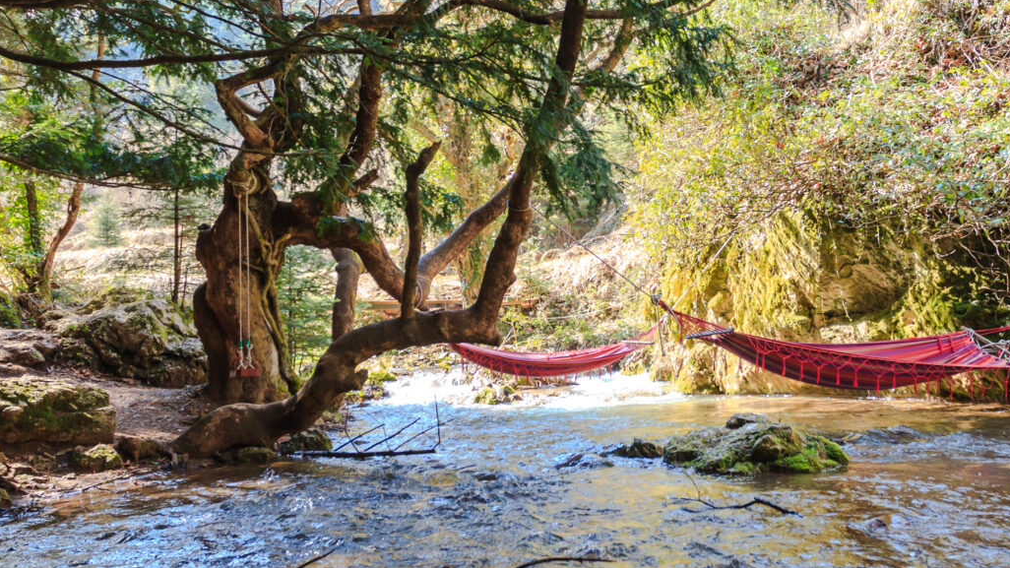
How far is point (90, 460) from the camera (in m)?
4.535
